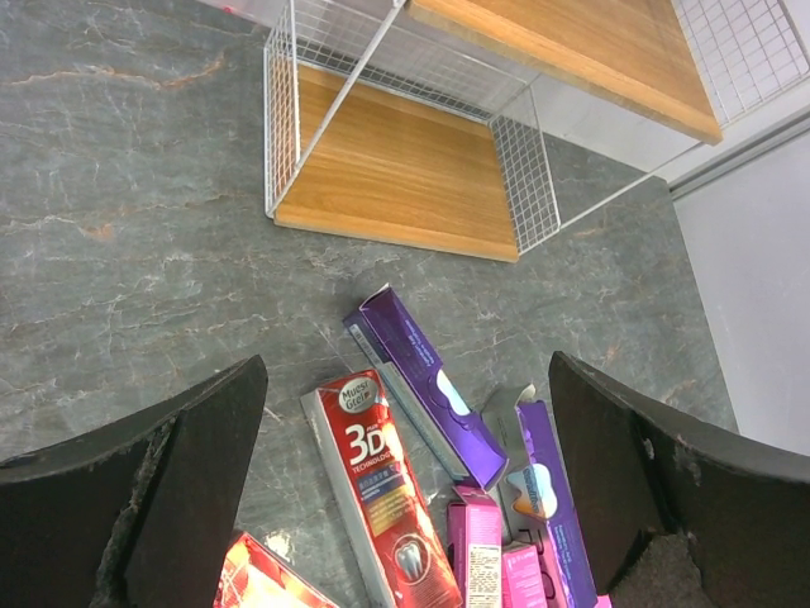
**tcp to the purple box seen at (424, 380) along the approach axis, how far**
About 13.9 cm.

